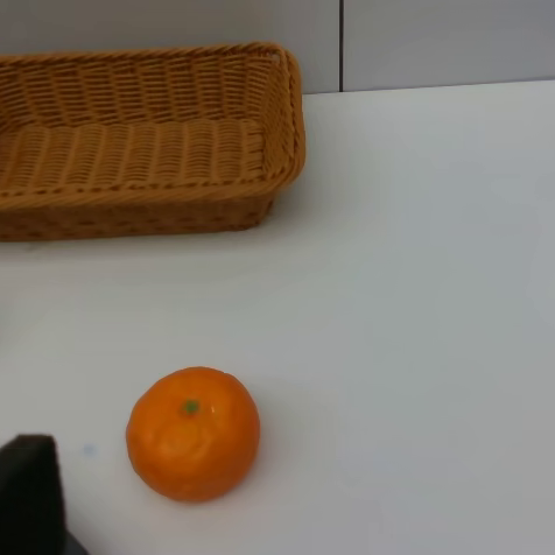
Query: In the photo, does the orange at (x=192, y=433) appear to the left of the hand? Answer yes or no.
Result: yes
Query: How much approach distance remains between the fingertips and the orange at (x=192, y=433) (centimetres)? Answer in a sentence.
Result: The forward offset of the orange at (x=192, y=433) from the gripper's fingertips along the tool axis is 21.4 cm.
